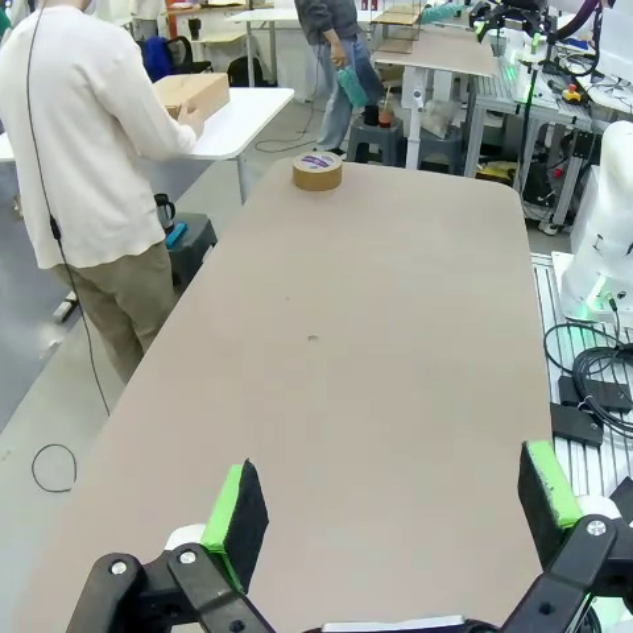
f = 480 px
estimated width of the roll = 10.7 centimetres.
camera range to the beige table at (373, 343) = 71.4 centimetres.
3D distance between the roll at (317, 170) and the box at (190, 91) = 63.1 centimetres.
